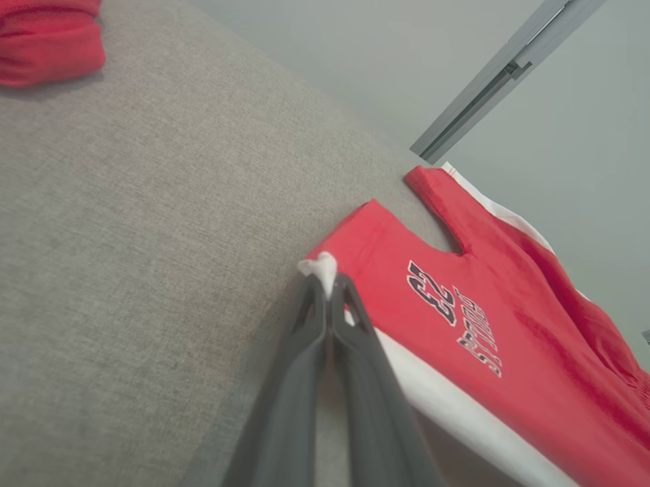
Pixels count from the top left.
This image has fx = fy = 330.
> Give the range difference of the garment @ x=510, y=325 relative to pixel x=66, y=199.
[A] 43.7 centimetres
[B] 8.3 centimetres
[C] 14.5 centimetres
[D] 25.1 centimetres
[B]
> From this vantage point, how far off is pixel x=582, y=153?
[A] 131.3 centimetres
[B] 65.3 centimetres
[B]
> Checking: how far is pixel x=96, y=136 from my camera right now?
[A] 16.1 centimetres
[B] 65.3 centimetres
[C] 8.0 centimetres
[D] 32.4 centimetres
[A]
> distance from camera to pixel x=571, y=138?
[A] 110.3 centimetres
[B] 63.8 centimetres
[B]
